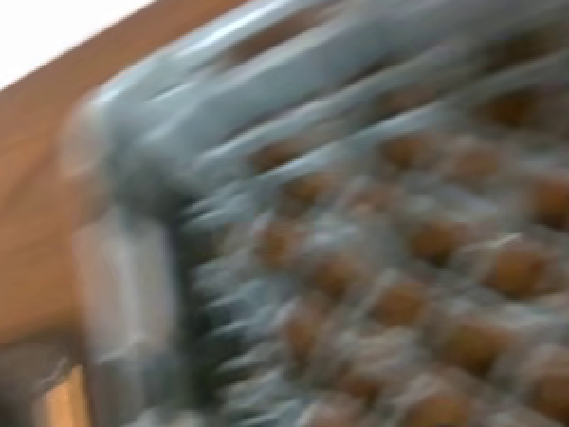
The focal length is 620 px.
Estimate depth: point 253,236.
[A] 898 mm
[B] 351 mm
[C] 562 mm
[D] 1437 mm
B
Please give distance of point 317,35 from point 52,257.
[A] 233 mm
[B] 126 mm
A
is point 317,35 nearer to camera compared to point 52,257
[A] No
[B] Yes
B
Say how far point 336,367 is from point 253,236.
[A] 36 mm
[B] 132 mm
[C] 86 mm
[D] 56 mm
C
